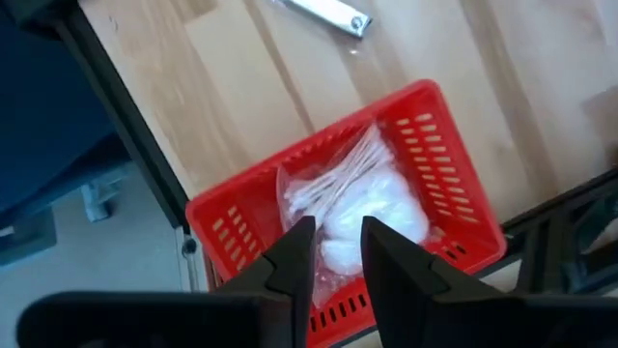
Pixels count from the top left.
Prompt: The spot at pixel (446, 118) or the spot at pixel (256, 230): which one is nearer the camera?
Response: Going with the spot at pixel (446, 118).

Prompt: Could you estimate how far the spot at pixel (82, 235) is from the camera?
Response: Roughly 106.4cm from the viewpoint.

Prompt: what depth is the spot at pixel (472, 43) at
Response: Estimated at 22.0cm.

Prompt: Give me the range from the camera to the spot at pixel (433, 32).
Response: Roughly 21.8cm from the viewpoint.

